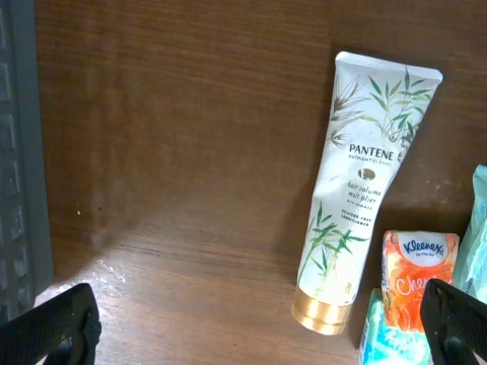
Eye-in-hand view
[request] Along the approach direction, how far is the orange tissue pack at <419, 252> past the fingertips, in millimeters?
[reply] 131
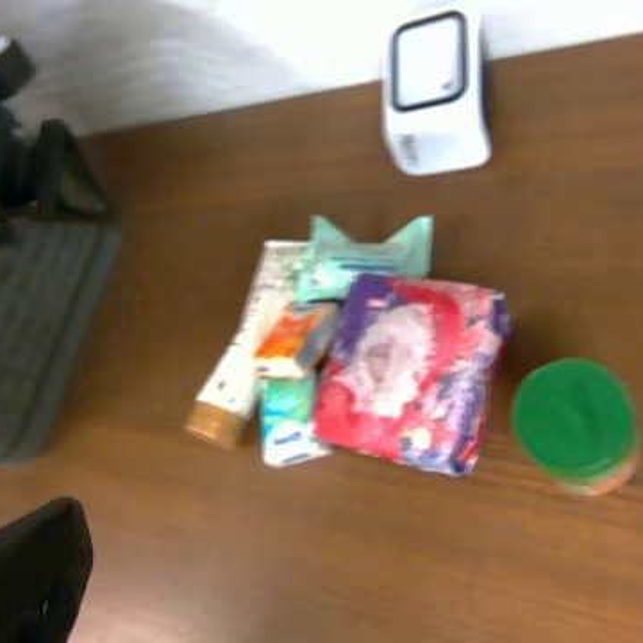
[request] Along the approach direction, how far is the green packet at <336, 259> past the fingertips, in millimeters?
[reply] 413
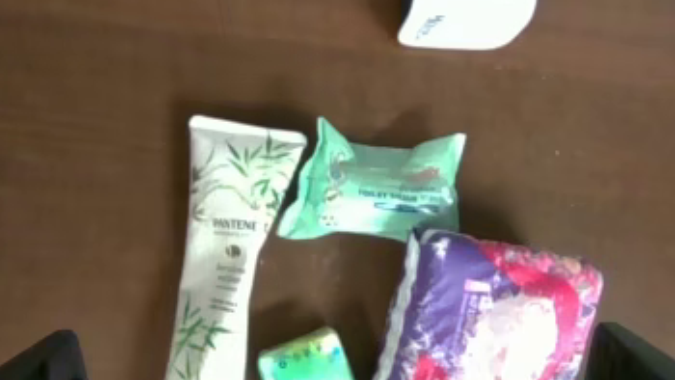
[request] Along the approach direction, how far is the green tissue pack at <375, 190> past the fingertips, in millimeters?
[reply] 282
